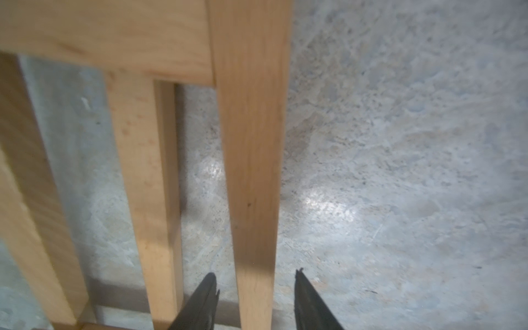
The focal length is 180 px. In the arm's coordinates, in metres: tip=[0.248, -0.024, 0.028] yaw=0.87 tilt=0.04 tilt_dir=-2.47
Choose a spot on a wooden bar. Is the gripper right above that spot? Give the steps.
Wooden bar: at (140, 98)
Going straight down, the gripper lands at: (256, 277)
Gap right in the picture ≈ -0.039 m
Gap up in the picture ≈ 0.081 m
Picture right, in the arm's axes = (cos(yaw), sin(yaw)) = (cos(0.87), sin(0.87)) = (0.645, 0.764)
Picture up, in the arm's axes = (-sin(yaw), cos(yaw)) = (-0.764, 0.645)
Move = gap right × picture right + gap up × picture up = -0.039 × (0.645, 0.764) + 0.081 × (-0.764, 0.645) = (-0.087, 0.022) m
Target = tip + move = (0.248, -0.024) + (-0.087, 0.022) = (0.161, -0.002) m
Distance to move = √((-0.087)² + 0.022²) = 0.090 m
Lined up (within 0.02 m)? 0.090 ≥ 0.02, so no
